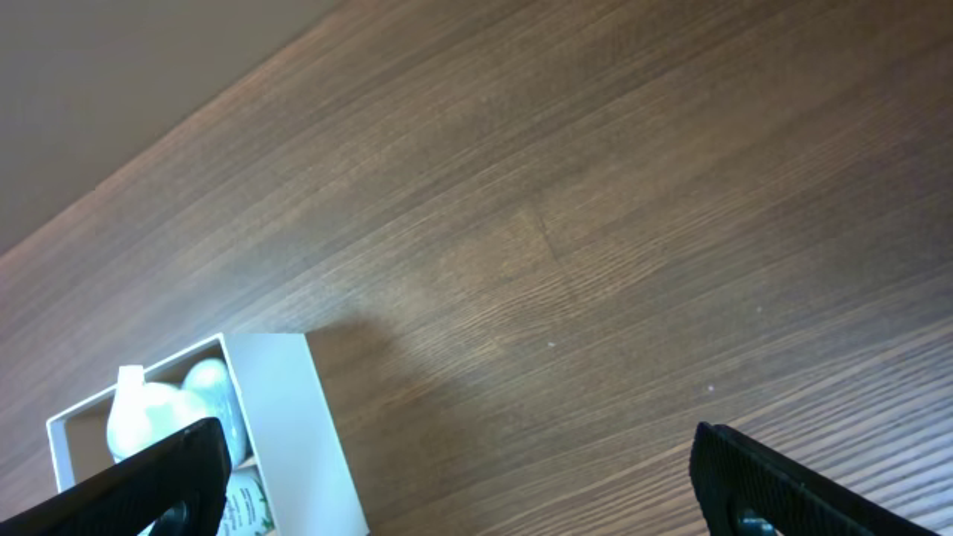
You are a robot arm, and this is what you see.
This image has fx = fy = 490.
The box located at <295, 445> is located 32.7 centimeters from the end effector's fingertips.
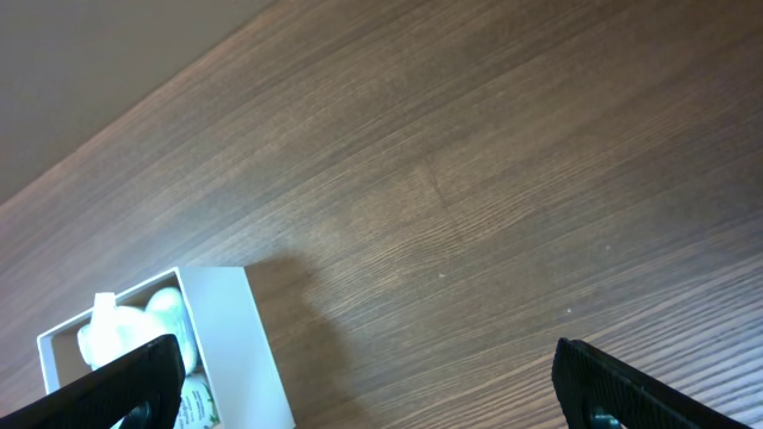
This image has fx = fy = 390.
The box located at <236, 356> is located 32.7 centimeters from the end effector's fingertips.
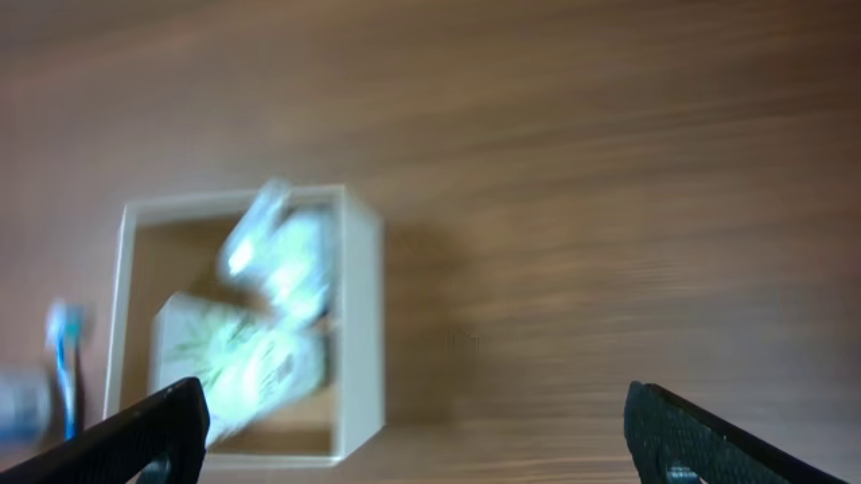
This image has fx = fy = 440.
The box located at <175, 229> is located 36.9 centimeters from the end effector's fingertips.
